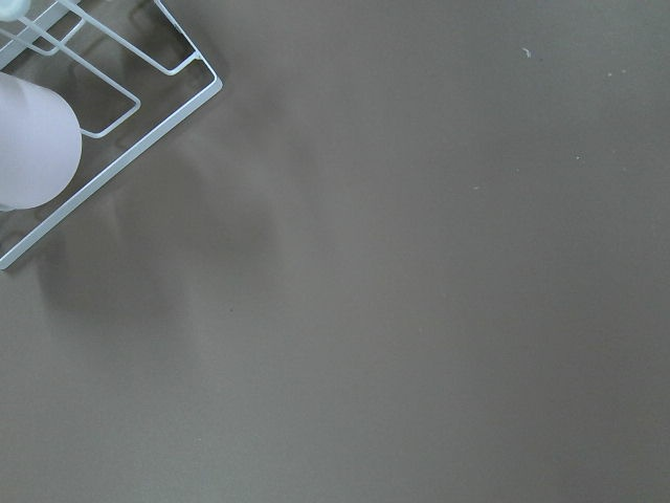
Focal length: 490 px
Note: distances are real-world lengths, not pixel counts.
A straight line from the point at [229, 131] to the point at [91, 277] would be 156 mm long.
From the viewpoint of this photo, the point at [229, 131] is 372 mm away.
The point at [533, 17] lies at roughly 357 mm from the camera.
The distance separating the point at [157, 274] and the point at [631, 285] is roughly 348 mm.
